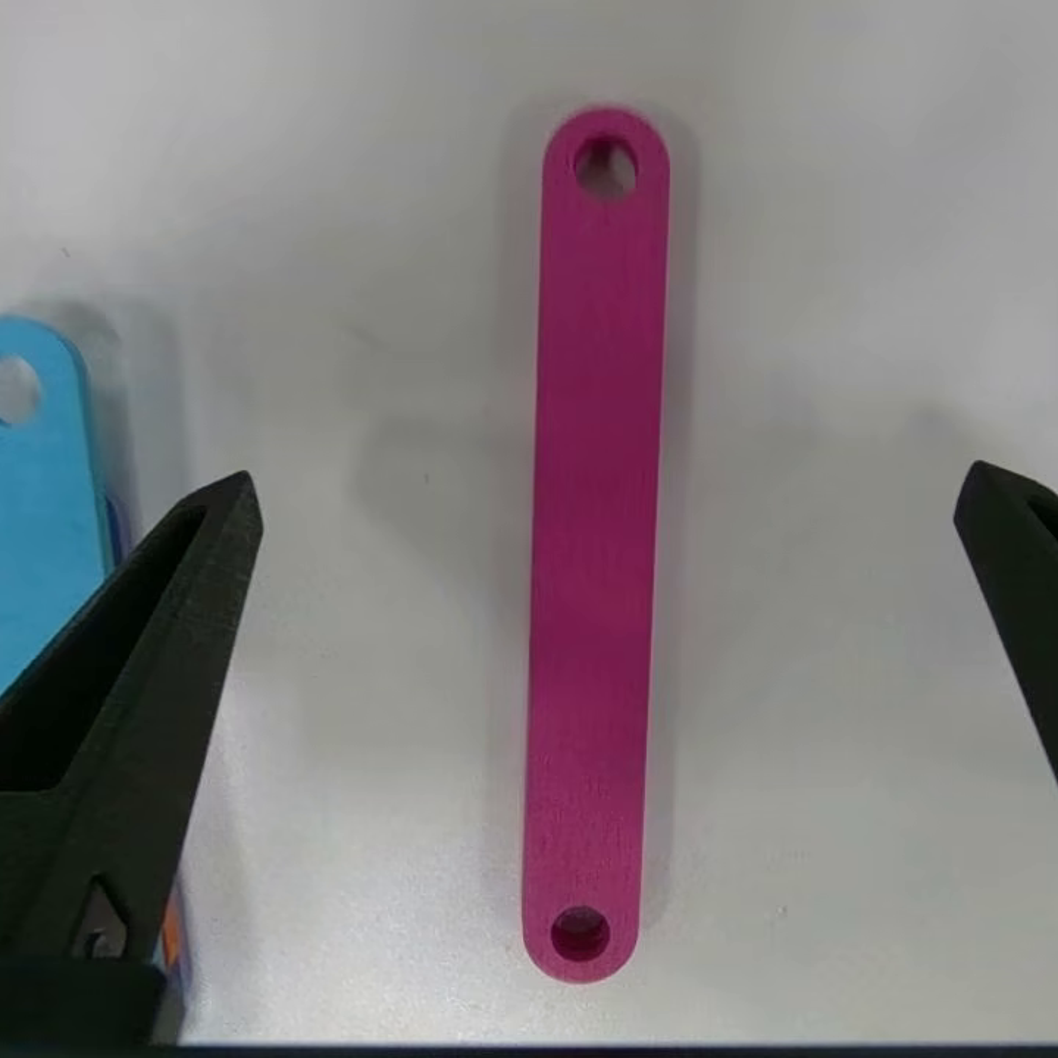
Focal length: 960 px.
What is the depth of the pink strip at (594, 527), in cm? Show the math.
True span ~ 12.8 cm
Endpoints: (579, 982), (608, 110)
Apparent span = sqrt((608 - 579)**2 + (982 - 110)**2) = 872 px
Distance = focal length * true span / apparent span = 960 * 12.8 / 872 = 14.1 cm
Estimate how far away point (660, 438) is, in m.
0.14
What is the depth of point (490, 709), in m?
0.15
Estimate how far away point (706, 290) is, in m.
0.14
